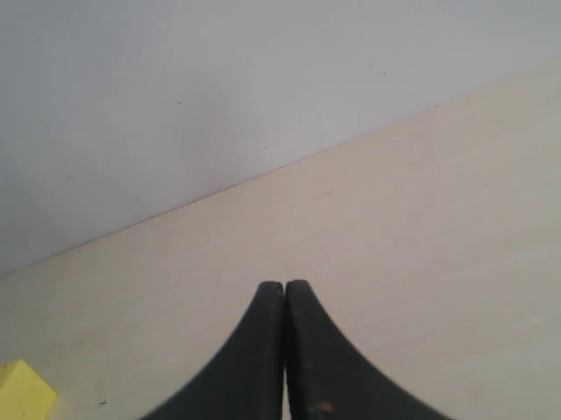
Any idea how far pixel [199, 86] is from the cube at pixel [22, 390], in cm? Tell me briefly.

It comes to 42.7 centimetres.

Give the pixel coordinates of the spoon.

There isn't a spoon in this view.

